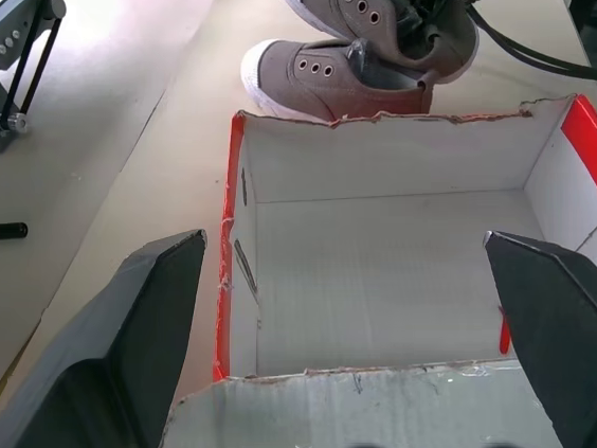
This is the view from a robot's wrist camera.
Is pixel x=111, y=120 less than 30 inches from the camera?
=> yes
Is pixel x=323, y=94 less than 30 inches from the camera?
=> yes
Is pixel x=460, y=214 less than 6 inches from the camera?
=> no
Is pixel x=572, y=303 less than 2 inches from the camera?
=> no
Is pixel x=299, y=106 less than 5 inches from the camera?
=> no
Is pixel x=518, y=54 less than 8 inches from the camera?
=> no
